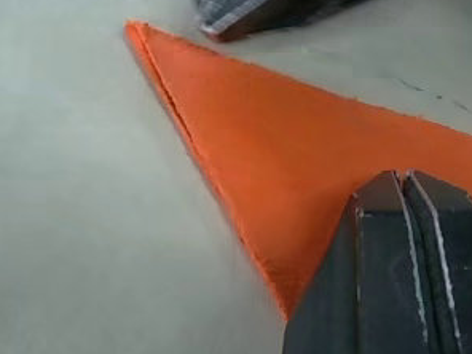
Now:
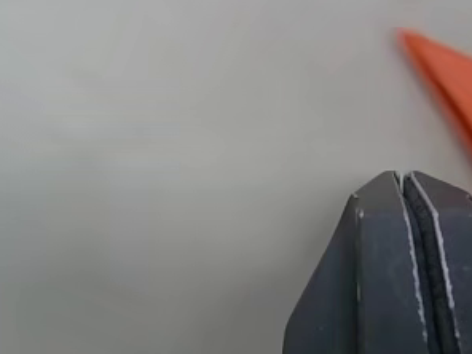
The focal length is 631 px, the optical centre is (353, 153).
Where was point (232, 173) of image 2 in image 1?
out of view
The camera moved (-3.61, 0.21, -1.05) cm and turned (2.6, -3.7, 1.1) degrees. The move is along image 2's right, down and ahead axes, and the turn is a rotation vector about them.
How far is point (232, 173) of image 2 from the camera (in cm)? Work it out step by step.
Match in image 1: out of view, so can't triangulate
Depth by eye ≈ 10.5 cm
